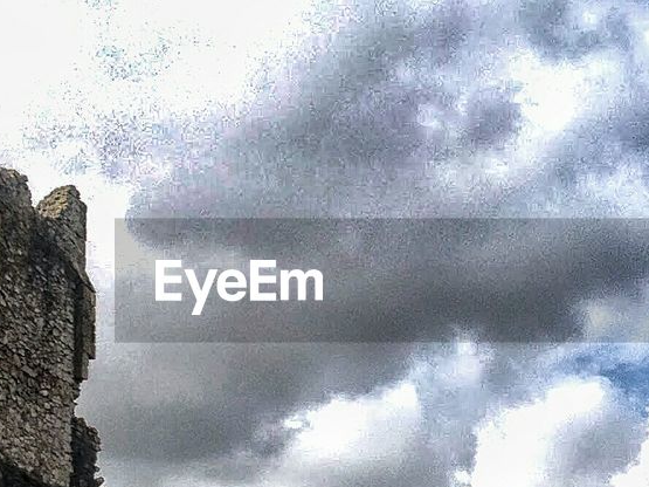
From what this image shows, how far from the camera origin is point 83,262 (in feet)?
76.1

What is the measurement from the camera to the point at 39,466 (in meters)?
20.2

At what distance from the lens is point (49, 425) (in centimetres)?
2082

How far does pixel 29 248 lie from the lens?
20.8m

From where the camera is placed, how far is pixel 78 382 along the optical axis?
22286mm

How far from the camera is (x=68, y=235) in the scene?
22.7 meters

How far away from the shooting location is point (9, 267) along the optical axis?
66.1 ft

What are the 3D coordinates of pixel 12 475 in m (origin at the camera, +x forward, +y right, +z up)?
(19.21, -5.11, -3.80)

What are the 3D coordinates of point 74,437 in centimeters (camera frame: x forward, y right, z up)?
(2197, -468, -363)

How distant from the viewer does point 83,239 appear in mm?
23262

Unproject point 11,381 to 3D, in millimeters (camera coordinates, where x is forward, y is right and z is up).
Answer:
(19771, -5262, -2315)

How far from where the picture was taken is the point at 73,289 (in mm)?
22467
